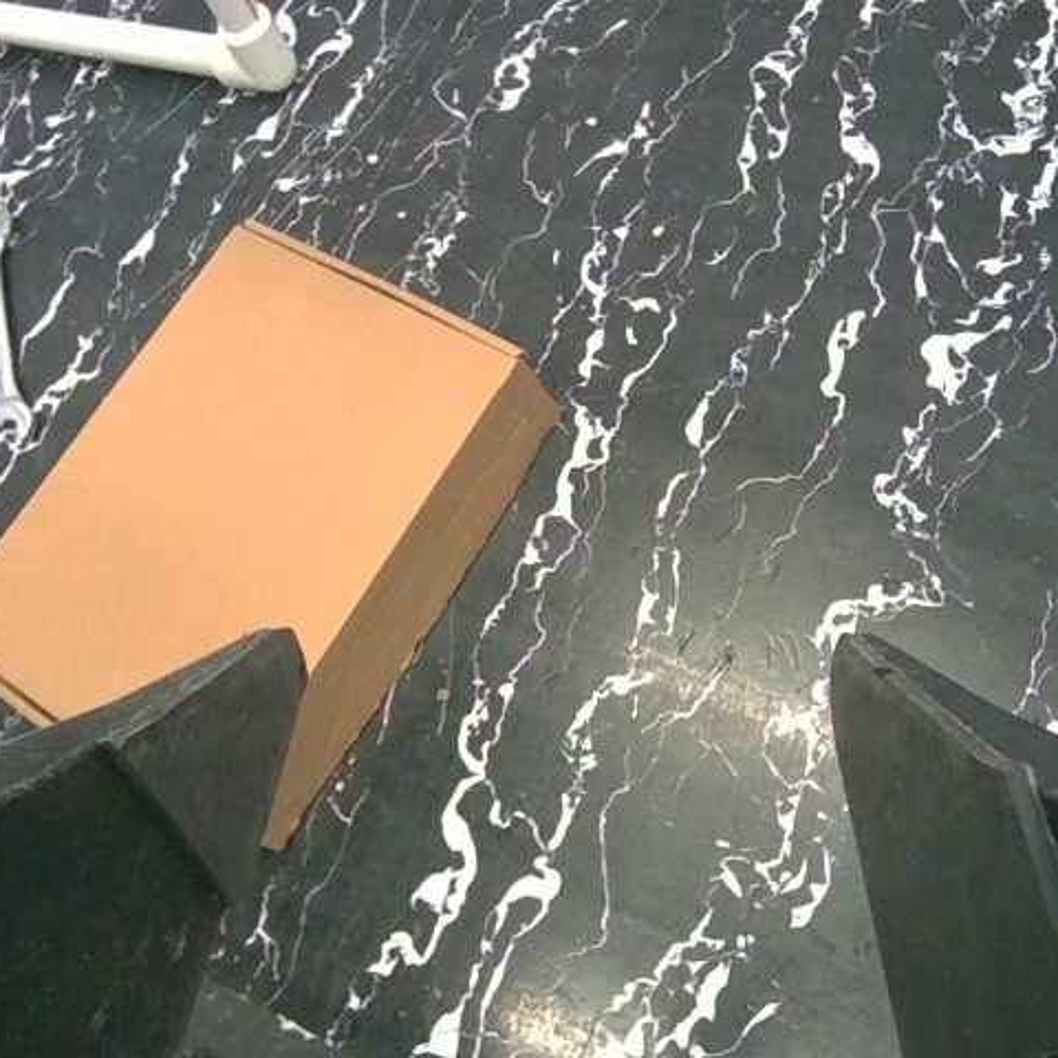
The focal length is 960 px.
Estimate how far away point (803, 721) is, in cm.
44.2
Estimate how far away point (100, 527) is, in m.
0.459
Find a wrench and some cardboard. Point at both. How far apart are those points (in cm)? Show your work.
Wrench: pixel (5, 424), depth ≈ 56.2 cm
Cardboard: pixel (278, 490), depth ≈ 45.0 cm
Offset in the image plane ≈ 20.7 cm
Depth offset = 56.2 − 45.0 = 11.2 cm
Straight-line distance = √(offset in the image plane² + depth offset²) = √(20.7² + 11.2²) = 23.5 cm
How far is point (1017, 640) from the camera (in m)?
0.439
